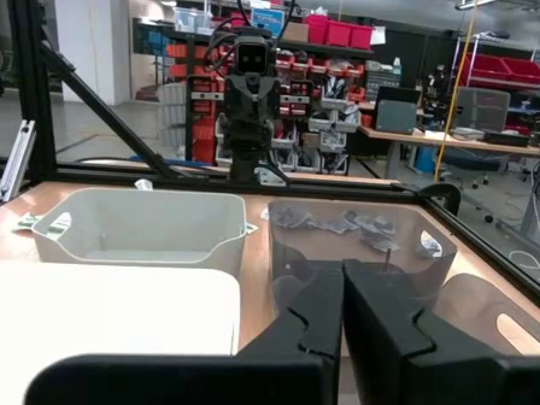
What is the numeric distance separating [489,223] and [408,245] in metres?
3.021

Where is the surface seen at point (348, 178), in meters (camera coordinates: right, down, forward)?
(0.191, -0.056, 0.925)

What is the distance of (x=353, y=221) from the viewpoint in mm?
611

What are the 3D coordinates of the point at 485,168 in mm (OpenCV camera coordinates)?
(1954, -313, 3374)

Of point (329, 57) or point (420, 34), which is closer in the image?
point (329, 57)

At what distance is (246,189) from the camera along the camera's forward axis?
800mm

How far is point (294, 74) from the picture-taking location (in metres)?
2.430

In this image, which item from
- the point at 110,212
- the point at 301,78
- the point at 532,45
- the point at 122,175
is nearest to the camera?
the point at 110,212

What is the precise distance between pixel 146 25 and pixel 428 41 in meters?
3.071

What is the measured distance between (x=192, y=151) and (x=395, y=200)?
2079 mm

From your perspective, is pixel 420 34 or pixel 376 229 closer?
pixel 376 229

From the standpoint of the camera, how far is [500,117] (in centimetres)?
288.8

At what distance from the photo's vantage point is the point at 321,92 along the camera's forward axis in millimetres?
2438

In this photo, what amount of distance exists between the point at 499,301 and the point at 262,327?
229mm

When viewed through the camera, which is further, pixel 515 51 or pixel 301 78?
pixel 515 51

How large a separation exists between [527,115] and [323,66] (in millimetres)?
2061

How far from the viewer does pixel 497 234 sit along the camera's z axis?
9.426 feet

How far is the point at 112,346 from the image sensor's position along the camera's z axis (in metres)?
0.293

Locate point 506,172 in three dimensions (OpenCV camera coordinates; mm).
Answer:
(2729, -342, 4257)

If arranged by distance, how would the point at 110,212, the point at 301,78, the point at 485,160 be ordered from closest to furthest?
1. the point at 110,212
2. the point at 301,78
3. the point at 485,160

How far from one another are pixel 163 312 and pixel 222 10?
2663 mm

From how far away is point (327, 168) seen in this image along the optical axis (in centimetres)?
260.0

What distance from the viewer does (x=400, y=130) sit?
2.510 metres
